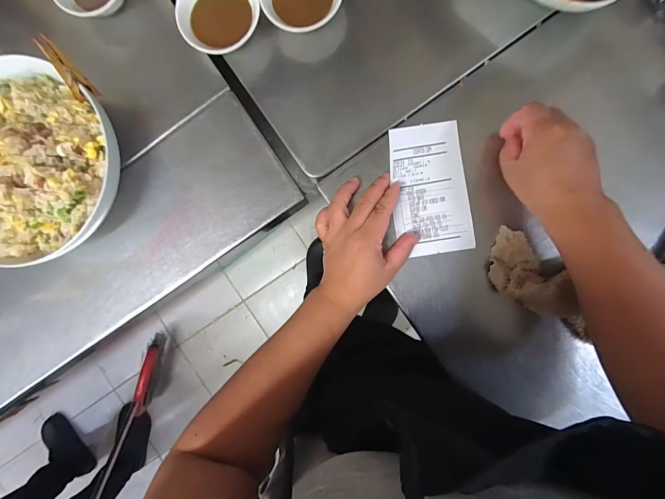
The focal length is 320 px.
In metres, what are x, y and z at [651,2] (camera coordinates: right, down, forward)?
(0.321, -0.248, 0.324)

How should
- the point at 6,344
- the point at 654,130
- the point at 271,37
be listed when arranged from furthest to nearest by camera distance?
the point at 6,344 > the point at 654,130 > the point at 271,37

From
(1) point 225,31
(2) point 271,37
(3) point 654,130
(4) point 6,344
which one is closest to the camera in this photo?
(1) point 225,31

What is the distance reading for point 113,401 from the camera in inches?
48.77

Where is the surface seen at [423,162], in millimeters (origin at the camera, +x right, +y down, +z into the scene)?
(95, -91, 336)

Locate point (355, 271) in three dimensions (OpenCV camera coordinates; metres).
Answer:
(0.022, 0.021, 0.307)

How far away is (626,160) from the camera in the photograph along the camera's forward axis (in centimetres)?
46.3

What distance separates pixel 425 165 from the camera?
336 millimetres

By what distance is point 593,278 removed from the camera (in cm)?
25.5

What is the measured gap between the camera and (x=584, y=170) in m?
0.258

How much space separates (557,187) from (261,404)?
30.8 cm

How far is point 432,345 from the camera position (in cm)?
33.4

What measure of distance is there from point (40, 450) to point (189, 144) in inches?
69.78

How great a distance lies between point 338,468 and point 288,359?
107 millimetres

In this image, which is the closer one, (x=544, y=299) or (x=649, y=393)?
(x=649, y=393)

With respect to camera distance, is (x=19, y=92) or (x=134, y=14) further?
(x=134, y=14)

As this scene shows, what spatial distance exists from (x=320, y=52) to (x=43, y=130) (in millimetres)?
290

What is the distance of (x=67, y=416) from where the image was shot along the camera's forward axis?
126.7cm

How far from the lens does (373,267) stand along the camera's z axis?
30.8 centimetres

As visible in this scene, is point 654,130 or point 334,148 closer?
point 334,148

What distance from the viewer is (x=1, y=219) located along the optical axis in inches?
12.03

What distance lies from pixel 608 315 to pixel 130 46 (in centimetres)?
53.0

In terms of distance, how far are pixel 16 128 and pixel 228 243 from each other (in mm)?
217
